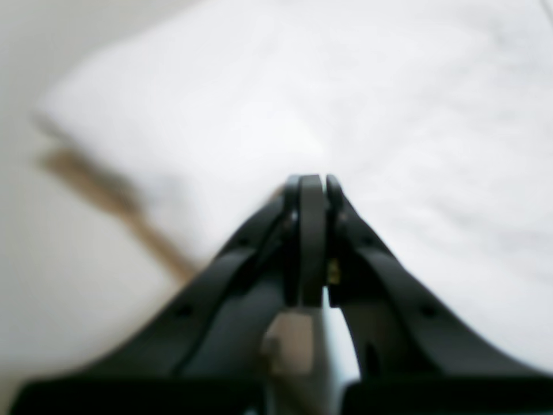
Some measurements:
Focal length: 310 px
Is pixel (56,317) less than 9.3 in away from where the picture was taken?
yes

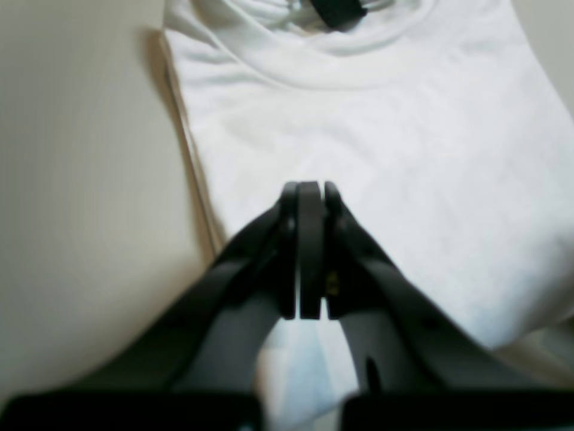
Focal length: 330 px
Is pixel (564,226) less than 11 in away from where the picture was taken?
yes

